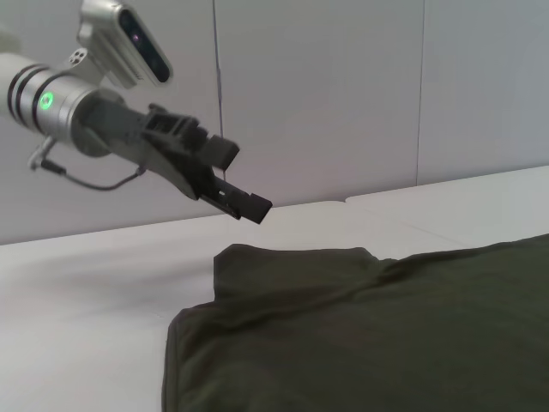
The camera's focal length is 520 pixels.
Q: Please compare pixel [165, 371] and pixel [237, 178] and say which is nearer to the camera.
A: pixel [165, 371]
Q: Give me the difference in range between pixel [119, 319] and pixel [367, 351], the first being farther. Measure in inches.
A: about 3.5 inches
Q: Please determine whether pixel [196, 267] is closer to the camera than pixel [334, 23]. (Y/N)
A: Y
Q: What distance separates pixel [294, 24] from the camera? Measure in inches.
A: about 33.5 inches
Q: Give an estimate of the distance between pixel [119, 319] and pixel [165, 371]. Measure in inches.
A: about 4.3 inches
